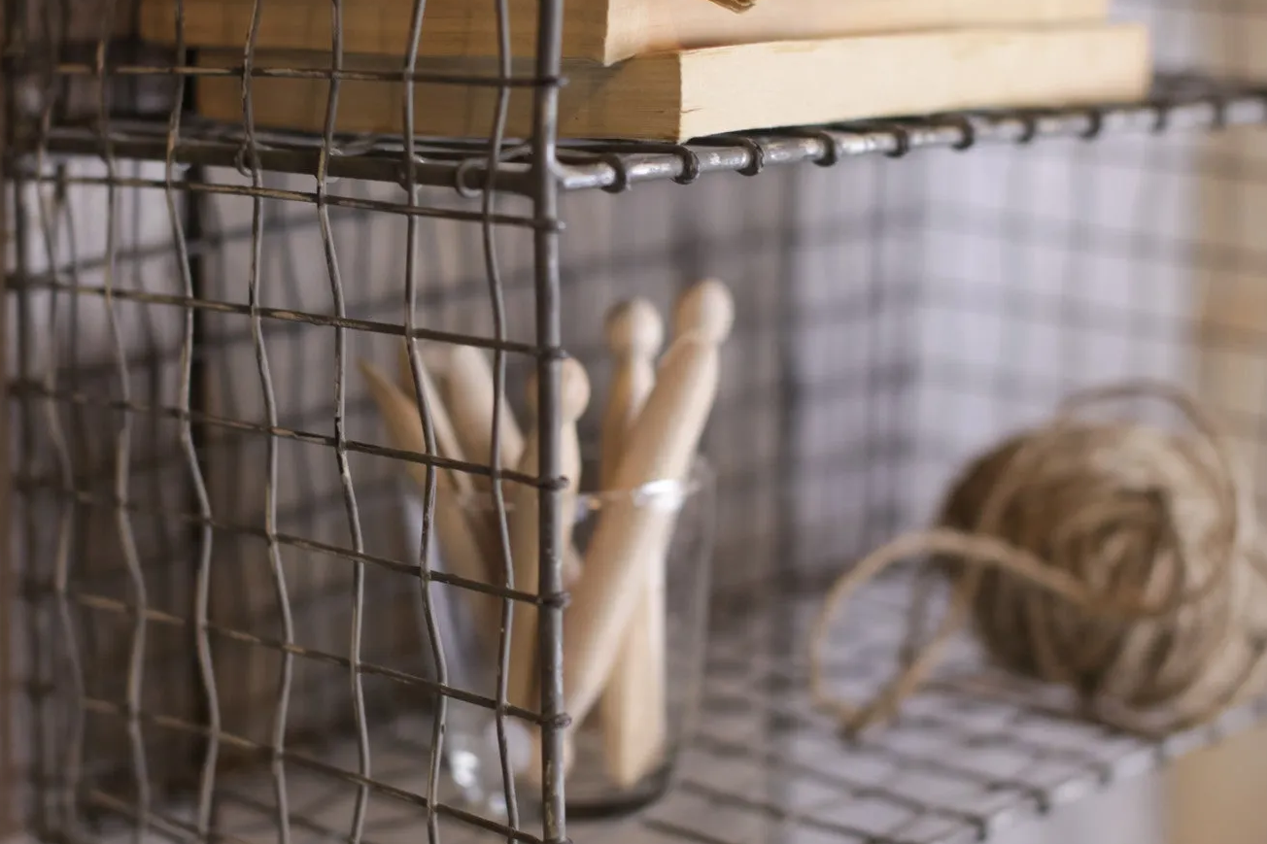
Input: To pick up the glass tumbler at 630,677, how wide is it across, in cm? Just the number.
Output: 8.0
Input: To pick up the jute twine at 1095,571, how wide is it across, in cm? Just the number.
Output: 8.3
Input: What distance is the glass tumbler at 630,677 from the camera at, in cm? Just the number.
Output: 70.6
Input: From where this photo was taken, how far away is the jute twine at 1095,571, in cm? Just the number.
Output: 78.1
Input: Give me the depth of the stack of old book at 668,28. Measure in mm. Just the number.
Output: 629
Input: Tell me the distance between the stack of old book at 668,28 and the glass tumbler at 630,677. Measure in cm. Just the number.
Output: 15.8
